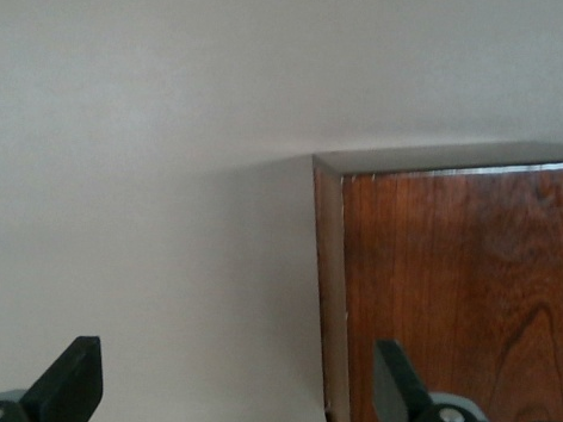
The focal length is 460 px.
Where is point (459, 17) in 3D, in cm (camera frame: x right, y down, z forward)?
(20.9, -22.7, 53.5)

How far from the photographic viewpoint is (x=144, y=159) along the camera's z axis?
1.831 ft

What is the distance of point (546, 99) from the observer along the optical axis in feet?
1.83

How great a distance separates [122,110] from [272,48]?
0.20m

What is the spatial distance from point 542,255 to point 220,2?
1.380 feet

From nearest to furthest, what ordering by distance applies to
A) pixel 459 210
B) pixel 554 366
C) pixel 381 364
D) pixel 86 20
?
pixel 381 364
pixel 459 210
pixel 554 366
pixel 86 20

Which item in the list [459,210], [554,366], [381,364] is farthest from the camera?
[554,366]

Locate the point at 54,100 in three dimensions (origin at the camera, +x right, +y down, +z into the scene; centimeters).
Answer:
(-27.4, -13.3, 54.0)

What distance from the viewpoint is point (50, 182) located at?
56.0 centimetres

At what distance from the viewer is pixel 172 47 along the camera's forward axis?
532 mm

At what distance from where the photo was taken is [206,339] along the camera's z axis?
1.991 ft

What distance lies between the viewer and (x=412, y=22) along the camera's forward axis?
0.54 m

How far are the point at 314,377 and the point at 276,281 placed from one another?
14.1 cm

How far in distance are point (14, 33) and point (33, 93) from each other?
0.07 meters

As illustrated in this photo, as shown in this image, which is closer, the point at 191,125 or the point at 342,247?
the point at 342,247

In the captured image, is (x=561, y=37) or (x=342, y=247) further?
(x=561, y=37)

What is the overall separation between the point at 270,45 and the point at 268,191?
6.84 inches

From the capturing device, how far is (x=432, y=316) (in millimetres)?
381

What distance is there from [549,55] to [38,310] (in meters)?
0.71

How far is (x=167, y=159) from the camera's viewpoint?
0.56 metres

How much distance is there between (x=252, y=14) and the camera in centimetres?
52.7

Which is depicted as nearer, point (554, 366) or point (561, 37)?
point (554, 366)

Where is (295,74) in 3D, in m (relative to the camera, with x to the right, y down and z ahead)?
(0.016, -0.162, 0.543)
